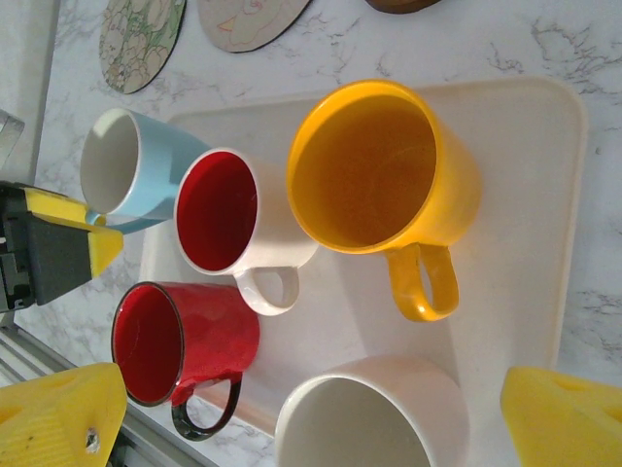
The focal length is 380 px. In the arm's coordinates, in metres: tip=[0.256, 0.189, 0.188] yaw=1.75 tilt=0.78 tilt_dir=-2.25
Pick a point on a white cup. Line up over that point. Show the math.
White cup: at (373, 413)
Where the gripper would land: (468, 326)
Gap right in the picture ~ -0.050 m
Gap up in the picture ~ -0.052 m
Picture right, in the arm's axes = (cos(yaw), sin(yaw)) = (cos(1.75), sin(1.75)) = (-0.178, 0.984)
Picture up, in the arm's axes = (-sin(yaw), cos(yaw)) = (-0.984, -0.178)
Move = gap right * picture right + gap up * picture up = -0.050 * (-0.178, 0.984) + (-0.052) * (-0.984, -0.178) = (0.060, -0.040) m
Goal = tip + move = (0.256, 0.189) + (0.060, -0.040) = (0.316, 0.149) m
Length of the move = sqrt(0.060**2 + (-0.040)**2) = 0.072 m
Lined up before moving (within 0.02 m)? 0.072 >= 0.02, so no
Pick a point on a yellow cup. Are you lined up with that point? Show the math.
Yellow cup: at (379, 165)
Where the gripper would land: (468, 326)
Gap right in the picture ~ -0.049 m
Gap up in the picture ~ 0.106 m
Picture right, in the arm's axes = (cos(yaw), sin(yaw)) = (cos(1.75), sin(1.75)) = (-0.178, 0.984)
Picture up, in the arm's axes = (-sin(yaw), cos(yaw)) = (-0.984, -0.178)
Move = gap right * picture right + gap up * picture up = -0.049 * (-0.178, 0.984) + 0.106 * (-0.984, -0.178) = (-0.096, -0.067) m
Goal = tip + move = (0.256, 0.189) + (-0.096, -0.067) = (0.160, 0.122) m
Length of the move = sqrt((-0.096)**2 + (-0.067)**2) = 0.117 m
Lined up (within 0.02 m)? 0.117 >= 0.02, so no
